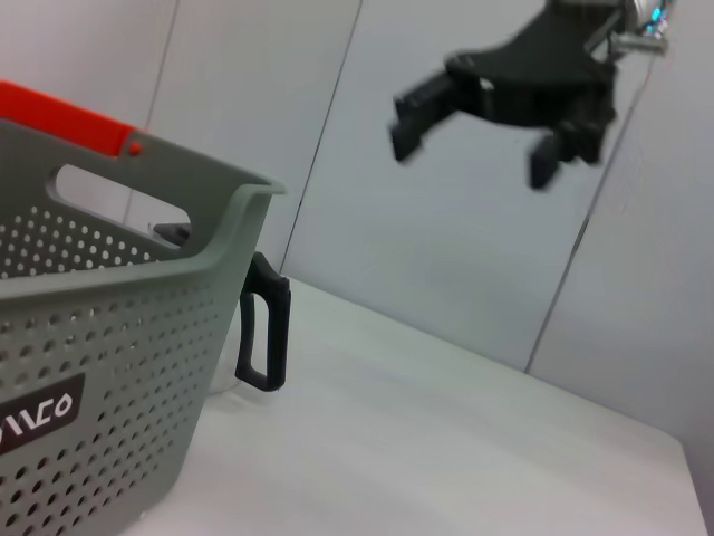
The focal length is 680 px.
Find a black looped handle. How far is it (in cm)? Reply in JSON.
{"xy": [263, 281], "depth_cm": 51.3}
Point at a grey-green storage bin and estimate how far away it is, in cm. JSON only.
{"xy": [115, 315], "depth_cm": 26.9}
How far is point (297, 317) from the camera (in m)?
0.809
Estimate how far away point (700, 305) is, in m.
0.809
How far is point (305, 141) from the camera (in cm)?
93.2
